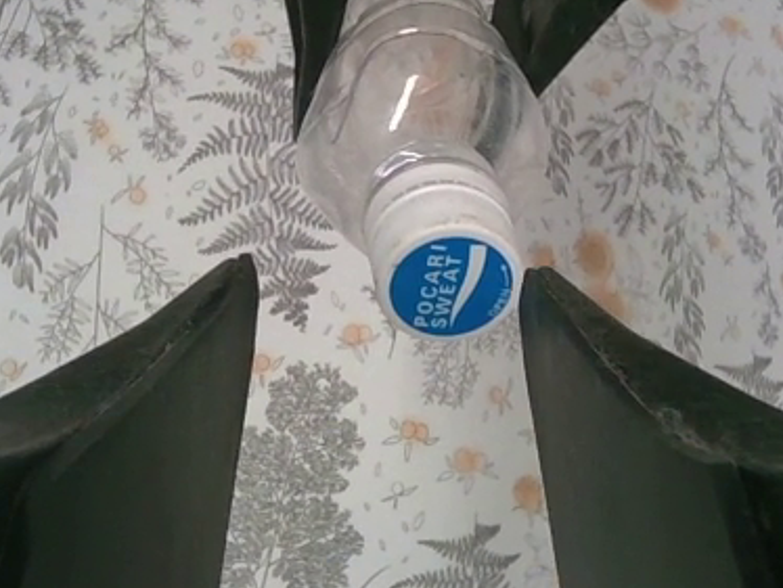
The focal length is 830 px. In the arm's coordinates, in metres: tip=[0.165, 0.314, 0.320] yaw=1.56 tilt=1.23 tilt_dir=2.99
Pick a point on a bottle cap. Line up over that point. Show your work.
Bottle cap: pixel (446, 270)
Going straight down, the gripper lands at: (370, 294)
Error right in the picture ~ 0.014 m
Error up in the picture ~ 0.005 m
Picture right, in the arm's axes = (cos(yaw), sin(yaw)) = (cos(1.56), sin(1.56)) = (0.011, 1.000)
Picture up, in the arm's axes = (-sin(yaw), cos(yaw)) = (-1.000, 0.011)
Move = error right * picture right + error up * picture up = 0.014 * (0.011, 1.000) + 0.005 * (-1.000, 0.011) = (-0.005, 0.014) m
Goal = tip + move = (0.165, 0.314) + (-0.005, 0.014) = (0.160, 0.328) m
Distance to move = sqrt((-0.005)**2 + 0.014**2) = 0.015 m
Lined up to begin with (within 0.02 m)? 0.015 < 0.02, so yes
